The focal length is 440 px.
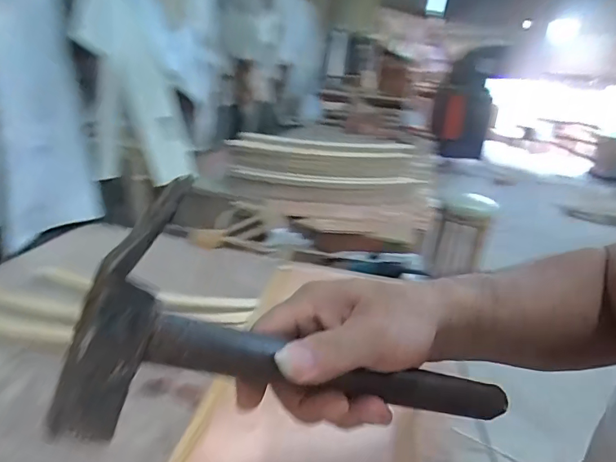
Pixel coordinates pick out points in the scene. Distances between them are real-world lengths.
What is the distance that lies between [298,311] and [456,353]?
13.5cm

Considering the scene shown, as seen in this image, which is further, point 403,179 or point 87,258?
point 403,179

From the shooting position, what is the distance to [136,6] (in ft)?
4.319

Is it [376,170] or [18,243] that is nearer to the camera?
[18,243]

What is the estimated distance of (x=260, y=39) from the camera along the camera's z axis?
227.0 cm

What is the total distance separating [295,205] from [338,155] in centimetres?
38.6

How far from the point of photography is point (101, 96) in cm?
132.2

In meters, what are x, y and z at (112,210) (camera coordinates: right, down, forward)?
(-0.669, -0.071, 1.501)

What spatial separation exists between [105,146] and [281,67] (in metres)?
1.687

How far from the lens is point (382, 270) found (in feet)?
4.498

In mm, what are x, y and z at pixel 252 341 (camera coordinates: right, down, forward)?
(-29, 59, 233)

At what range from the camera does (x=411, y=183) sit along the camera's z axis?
213.3cm

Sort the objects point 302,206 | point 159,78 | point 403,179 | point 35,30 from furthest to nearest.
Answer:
point 403,179 > point 302,206 > point 159,78 > point 35,30

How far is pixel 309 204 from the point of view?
1.875 m

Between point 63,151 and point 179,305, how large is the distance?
62.4 centimetres

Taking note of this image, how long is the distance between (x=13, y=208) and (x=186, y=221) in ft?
2.149

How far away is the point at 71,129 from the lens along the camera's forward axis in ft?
4.242

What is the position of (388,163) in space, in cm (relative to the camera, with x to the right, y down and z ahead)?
(38.0, -32.0, 207.7)

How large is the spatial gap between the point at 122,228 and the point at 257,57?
1373 millimetres

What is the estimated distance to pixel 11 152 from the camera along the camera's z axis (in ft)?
3.996

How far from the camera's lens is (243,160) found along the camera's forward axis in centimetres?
193.4

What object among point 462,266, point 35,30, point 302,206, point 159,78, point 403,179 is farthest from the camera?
point 462,266
